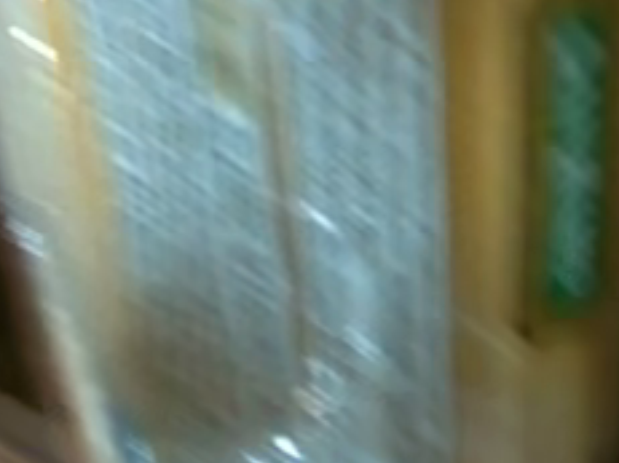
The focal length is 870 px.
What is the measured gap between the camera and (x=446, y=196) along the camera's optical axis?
0.251 feet

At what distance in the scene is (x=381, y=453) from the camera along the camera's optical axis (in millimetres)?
93

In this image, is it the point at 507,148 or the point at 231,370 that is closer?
the point at 507,148

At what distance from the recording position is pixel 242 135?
0.262 feet

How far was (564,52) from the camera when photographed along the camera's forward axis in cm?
7.1

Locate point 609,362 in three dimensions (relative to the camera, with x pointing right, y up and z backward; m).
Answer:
(0.033, -0.014, -0.094)

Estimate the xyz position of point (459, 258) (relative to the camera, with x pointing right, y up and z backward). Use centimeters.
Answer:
(1.4, -0.2, -7.9)

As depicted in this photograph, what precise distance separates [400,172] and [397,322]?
16 millimetres

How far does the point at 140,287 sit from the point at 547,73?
0.158ft

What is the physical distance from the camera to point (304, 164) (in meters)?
0.08

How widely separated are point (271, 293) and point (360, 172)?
1.7 cm

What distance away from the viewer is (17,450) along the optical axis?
0.23 meters

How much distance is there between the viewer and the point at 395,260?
0.08 m

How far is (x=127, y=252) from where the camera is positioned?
93mm

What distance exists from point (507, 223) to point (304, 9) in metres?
0.03

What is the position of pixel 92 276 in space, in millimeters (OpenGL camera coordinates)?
(-23, -5, -97)

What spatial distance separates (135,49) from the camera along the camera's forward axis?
8.1 centimetres

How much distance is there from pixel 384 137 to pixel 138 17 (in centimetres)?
2.5
